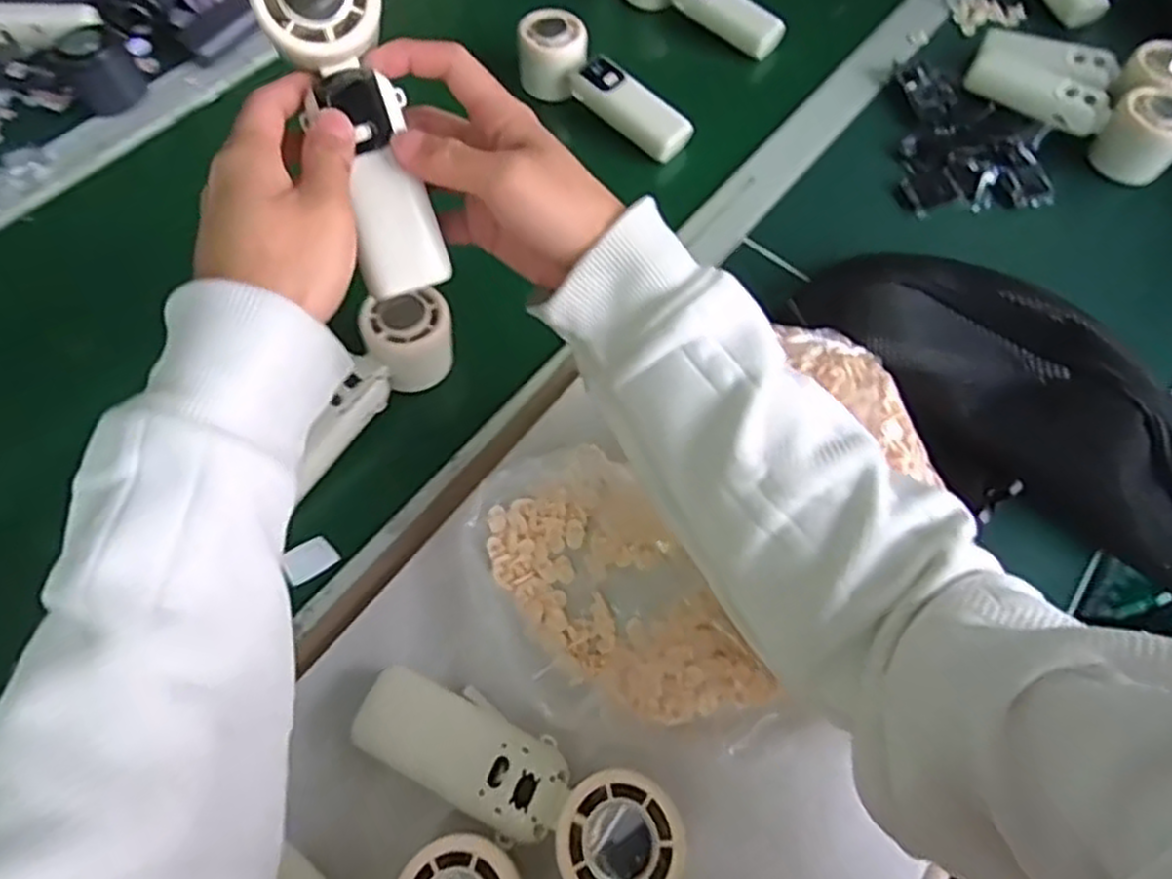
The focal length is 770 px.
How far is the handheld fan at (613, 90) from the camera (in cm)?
64.6
